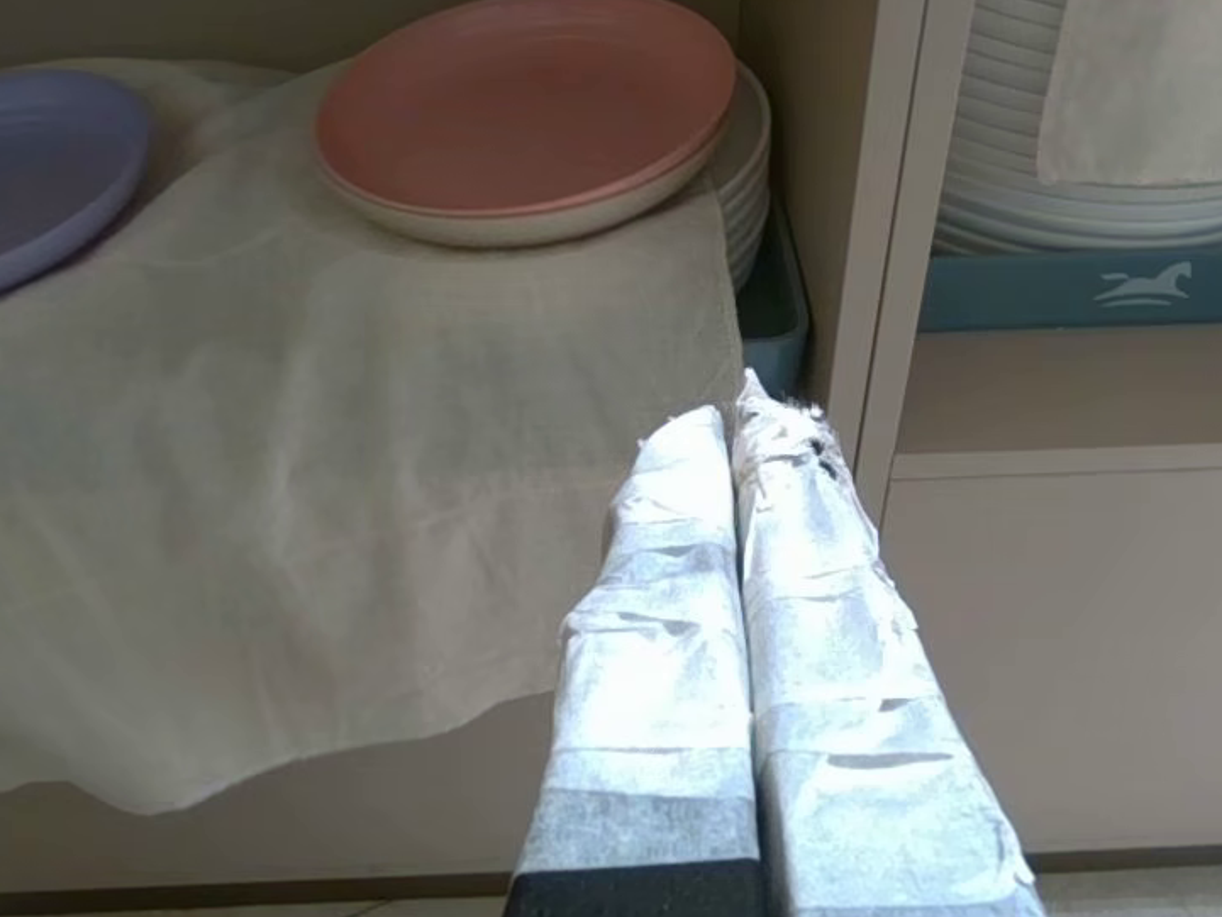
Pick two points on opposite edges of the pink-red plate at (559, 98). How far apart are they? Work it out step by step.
Real span ≈ 19.1 cm
Edges: (318, 139), (736, 69)
Span in pixels = √((736 − 318)² + (139 − 69)²) = 424 px
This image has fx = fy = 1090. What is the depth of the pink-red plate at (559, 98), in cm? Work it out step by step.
Distance = focal length × real span ÷ span in pixels = 1090 × 19.1 ÷ 424 = 49.1 cm
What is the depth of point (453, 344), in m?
0.45
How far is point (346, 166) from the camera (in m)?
0.47
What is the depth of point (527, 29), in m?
0.56
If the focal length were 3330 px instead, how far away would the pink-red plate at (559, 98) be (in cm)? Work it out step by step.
Distance = focal length × real span ÷ span in pixels = 3330 × 19.1 ÷ 424 = 150.0 cm
